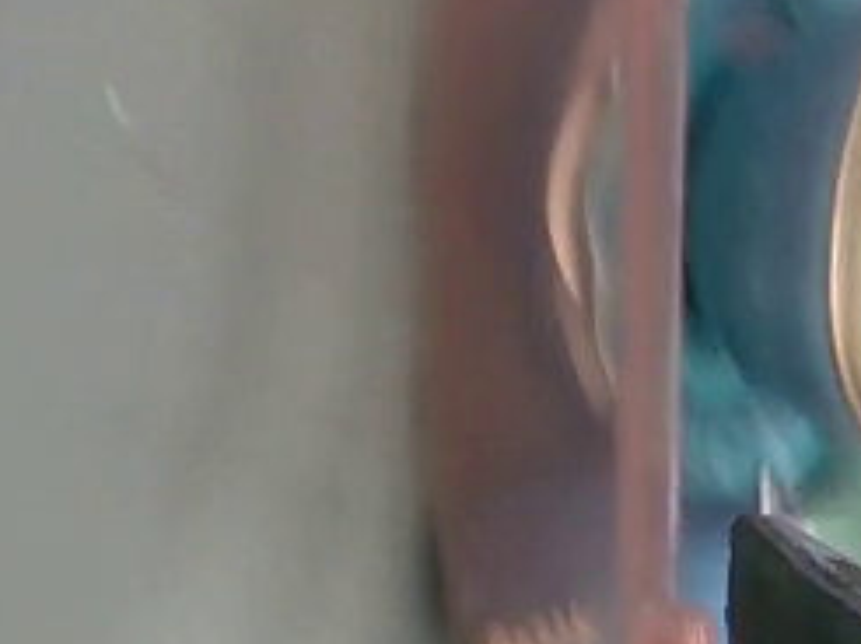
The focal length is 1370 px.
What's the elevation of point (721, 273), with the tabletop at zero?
It's 2.7 inches up.

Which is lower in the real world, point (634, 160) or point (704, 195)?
It's point (704, 195).

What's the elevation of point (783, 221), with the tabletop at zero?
It's 3.5 inches up.

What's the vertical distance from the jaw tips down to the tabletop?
The tips are 6.3 inches up.

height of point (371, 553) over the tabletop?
Its height is 0.0 inches.

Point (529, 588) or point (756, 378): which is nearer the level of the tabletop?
Point (529, 588) is lower.

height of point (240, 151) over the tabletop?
It's 0.0 inches up.

